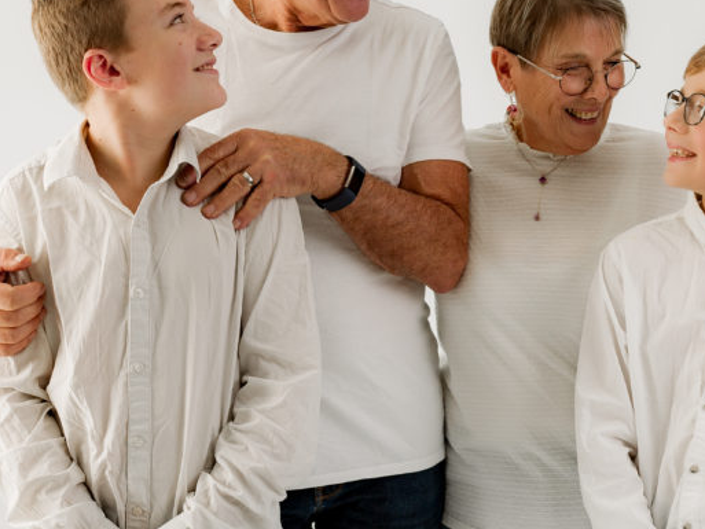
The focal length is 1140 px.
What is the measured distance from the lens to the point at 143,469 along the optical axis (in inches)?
61.4

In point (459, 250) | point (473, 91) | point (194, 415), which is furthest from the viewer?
point (473, 91)

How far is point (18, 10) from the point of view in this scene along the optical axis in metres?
2.91

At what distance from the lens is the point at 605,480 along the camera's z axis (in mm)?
1669

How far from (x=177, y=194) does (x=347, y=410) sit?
0.45 meters

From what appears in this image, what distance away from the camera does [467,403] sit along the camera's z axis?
74.1 inches

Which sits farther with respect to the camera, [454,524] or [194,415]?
[454,524]

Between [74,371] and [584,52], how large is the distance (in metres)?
0.93

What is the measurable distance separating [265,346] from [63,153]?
1.27ft

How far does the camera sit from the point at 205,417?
62.2 inches

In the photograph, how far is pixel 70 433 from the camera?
159 cm

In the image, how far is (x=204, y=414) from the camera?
1578mm

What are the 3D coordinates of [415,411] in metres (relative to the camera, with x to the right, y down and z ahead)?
(0.10, 0.24, 1.86)

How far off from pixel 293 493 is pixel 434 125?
2.10 ft

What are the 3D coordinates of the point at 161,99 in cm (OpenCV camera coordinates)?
(-26, -23, 158)

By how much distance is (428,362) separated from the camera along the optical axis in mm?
1918

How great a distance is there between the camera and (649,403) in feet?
5.55

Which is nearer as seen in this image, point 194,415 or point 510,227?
point 194,415

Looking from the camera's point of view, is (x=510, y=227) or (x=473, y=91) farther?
(x=473, y=91)

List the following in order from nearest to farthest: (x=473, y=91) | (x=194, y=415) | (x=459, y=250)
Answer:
1. (x=194, y=415)
2. (x=459, y=250)
3. (x=473, y=91)

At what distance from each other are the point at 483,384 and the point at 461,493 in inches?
7.5

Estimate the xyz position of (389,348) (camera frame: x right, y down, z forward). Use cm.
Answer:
(6, 14, 186)

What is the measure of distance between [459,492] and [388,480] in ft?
0.44
